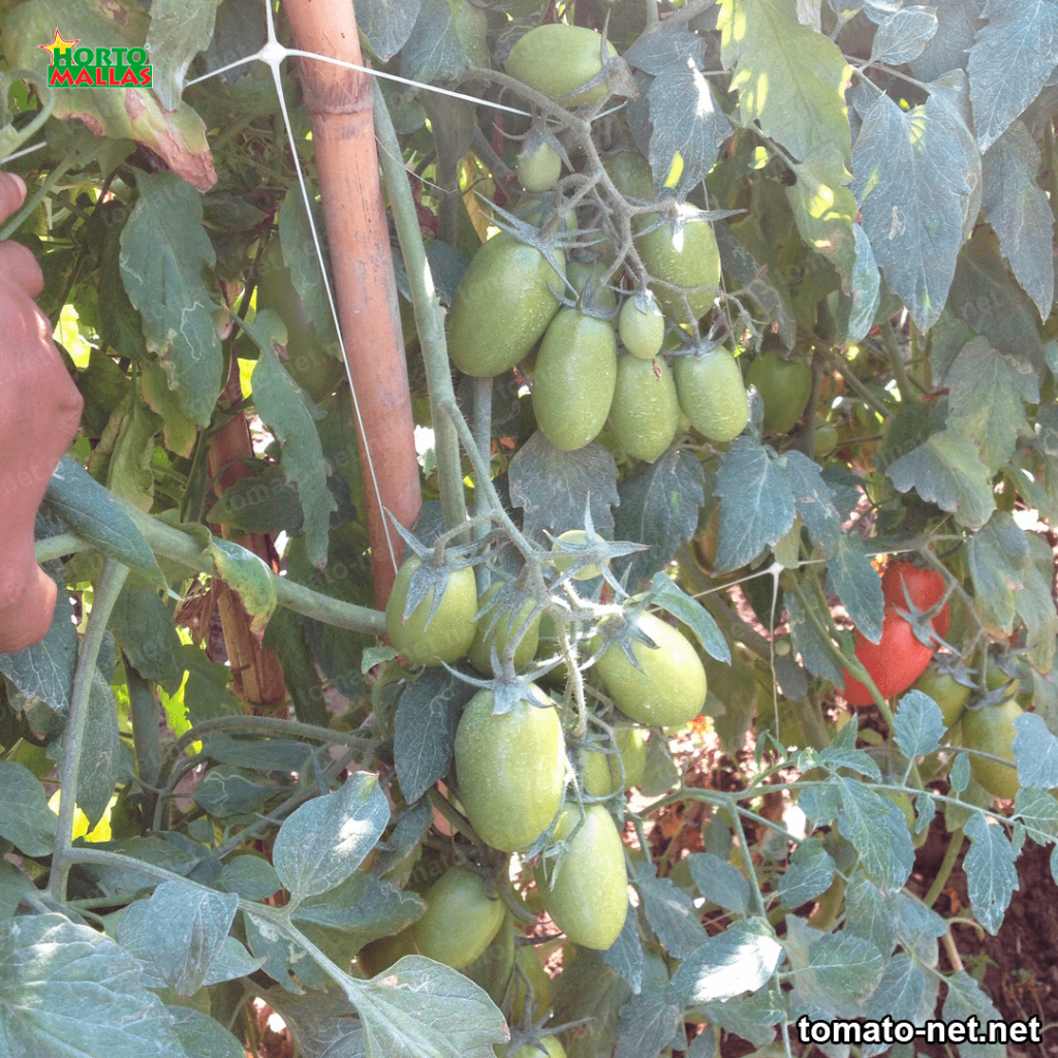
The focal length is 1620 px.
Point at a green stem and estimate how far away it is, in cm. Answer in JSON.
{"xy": [423, 316], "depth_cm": 65.9}
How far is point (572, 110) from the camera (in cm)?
69.1
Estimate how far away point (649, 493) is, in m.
0.77
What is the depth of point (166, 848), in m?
0.66
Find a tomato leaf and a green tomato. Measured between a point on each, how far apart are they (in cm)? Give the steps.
Tomato leaf: pixel (294, 435), depth ≈ 67.2 cm
Green tomato: pixel (510, 768), depth ≈ 61.9 cm
Difference across the image ≈ 15.8 cm
Depth difference = 67.2 - 61.9 = 5.3 cm
Straight-line distance = √(difference across the image² + depth difference²) = √(15.8² + 5.3²) = 16.7 cm
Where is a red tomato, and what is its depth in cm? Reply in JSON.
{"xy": [889, 660], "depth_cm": 89.3}
